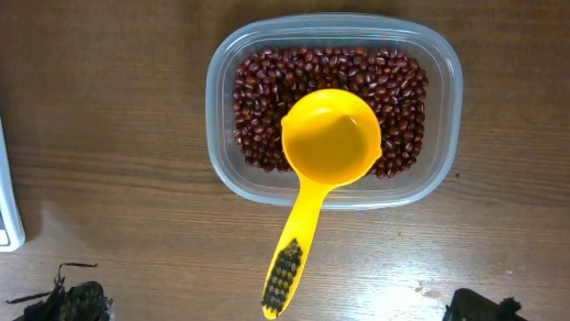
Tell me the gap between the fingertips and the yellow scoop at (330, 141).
I estimate 6.3 in.
